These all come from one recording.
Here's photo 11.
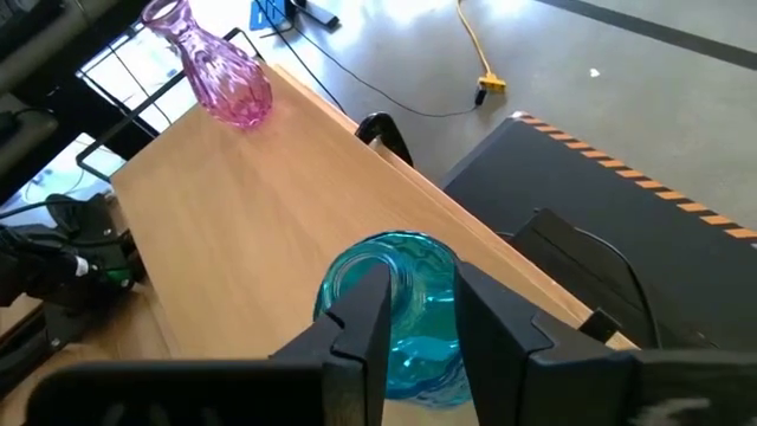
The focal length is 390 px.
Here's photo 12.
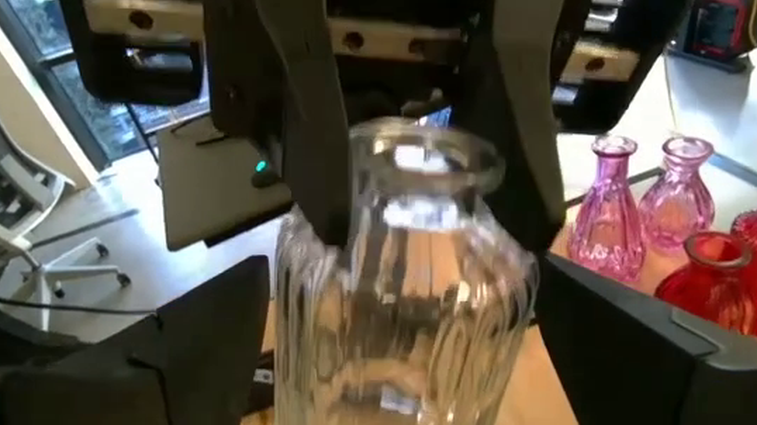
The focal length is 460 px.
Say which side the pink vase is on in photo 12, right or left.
right

